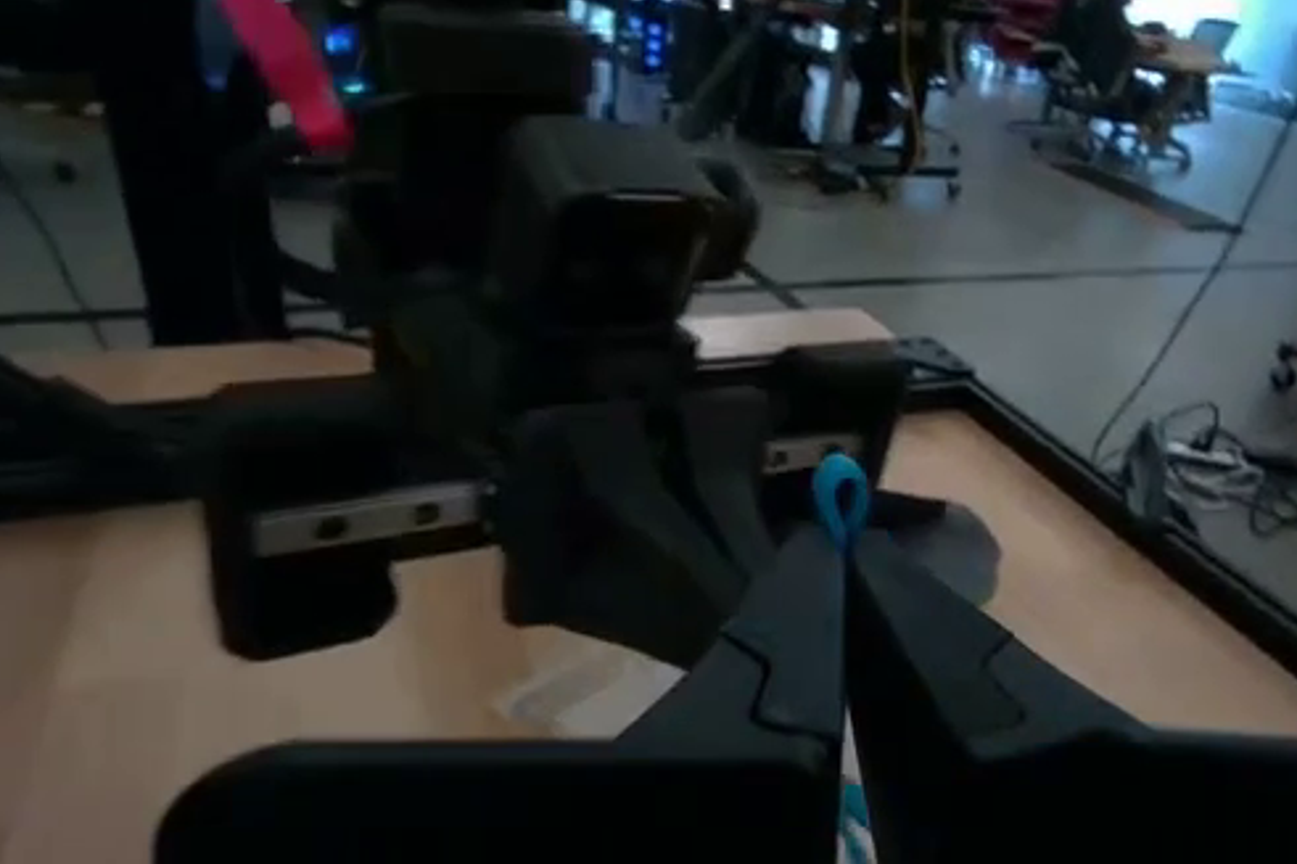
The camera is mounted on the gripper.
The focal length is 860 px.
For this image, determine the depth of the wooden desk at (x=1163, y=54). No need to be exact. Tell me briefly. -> Maybe 5.02 metres.
